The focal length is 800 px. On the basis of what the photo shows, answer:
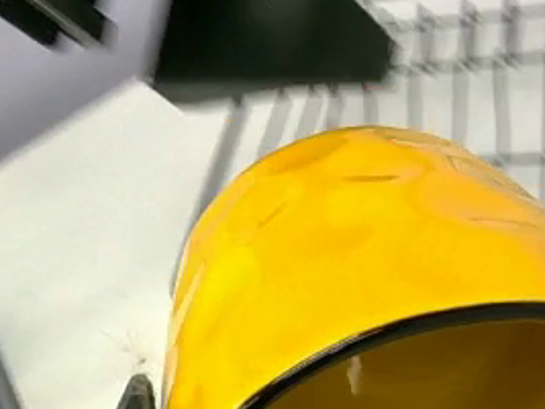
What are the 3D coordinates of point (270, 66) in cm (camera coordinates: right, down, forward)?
(-0.1, -3.8, 22.8)

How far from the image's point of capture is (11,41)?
2.593 ft

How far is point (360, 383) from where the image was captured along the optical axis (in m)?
0.17

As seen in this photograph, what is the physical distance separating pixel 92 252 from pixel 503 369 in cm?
52.4

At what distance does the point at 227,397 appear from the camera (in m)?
0.10

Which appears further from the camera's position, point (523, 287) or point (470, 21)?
point (470, 21)

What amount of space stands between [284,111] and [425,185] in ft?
1.90

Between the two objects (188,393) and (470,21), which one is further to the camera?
(470,21)

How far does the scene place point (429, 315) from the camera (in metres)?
0.09

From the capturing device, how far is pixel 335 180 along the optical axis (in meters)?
0.14

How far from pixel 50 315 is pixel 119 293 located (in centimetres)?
6.0

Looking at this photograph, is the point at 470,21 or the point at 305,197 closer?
the point at 305,197

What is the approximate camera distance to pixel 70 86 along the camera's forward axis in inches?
33.37

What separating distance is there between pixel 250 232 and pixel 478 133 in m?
0.50

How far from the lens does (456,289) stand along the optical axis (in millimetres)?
97

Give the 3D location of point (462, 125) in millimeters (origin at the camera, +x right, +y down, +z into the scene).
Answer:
(139, -57, 617)

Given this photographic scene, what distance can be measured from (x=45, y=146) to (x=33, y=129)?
78 mm

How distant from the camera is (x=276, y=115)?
0.70 metres

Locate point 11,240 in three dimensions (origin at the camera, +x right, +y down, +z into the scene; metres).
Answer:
(-0.233, 0.031, 0.695)

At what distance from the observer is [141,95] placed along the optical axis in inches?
31.26

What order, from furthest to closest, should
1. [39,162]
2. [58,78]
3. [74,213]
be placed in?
1. [58,78]
2. [39,162]
3. [74,213]

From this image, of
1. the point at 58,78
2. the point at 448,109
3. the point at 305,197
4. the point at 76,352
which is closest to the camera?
the point at 305,197

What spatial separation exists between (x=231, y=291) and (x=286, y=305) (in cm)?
1.6
